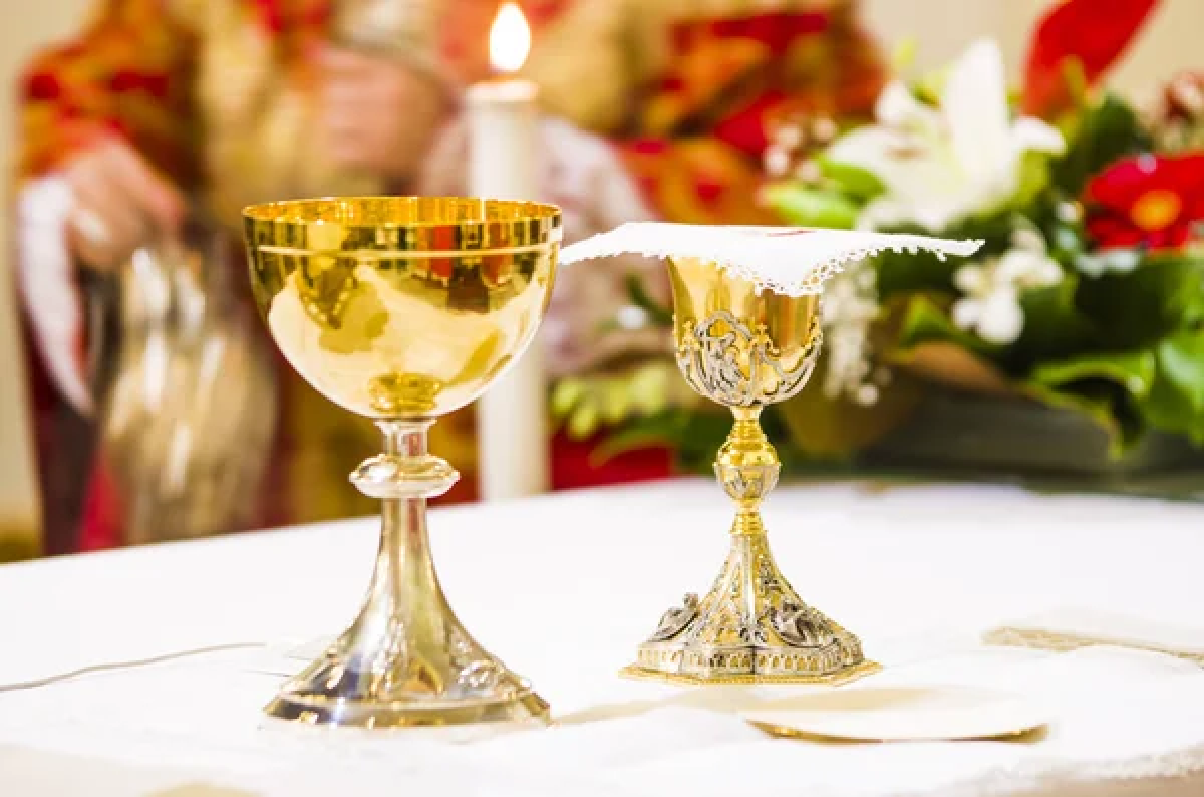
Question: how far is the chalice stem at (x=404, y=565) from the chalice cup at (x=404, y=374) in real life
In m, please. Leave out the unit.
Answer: 0.079

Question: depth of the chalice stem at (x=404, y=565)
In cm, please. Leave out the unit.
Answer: 123.4

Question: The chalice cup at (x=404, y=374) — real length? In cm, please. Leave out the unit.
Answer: 20.7

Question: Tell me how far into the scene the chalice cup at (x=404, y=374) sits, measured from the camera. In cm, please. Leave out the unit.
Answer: 121.2

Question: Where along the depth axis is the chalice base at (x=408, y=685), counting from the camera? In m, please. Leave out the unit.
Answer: 1.219

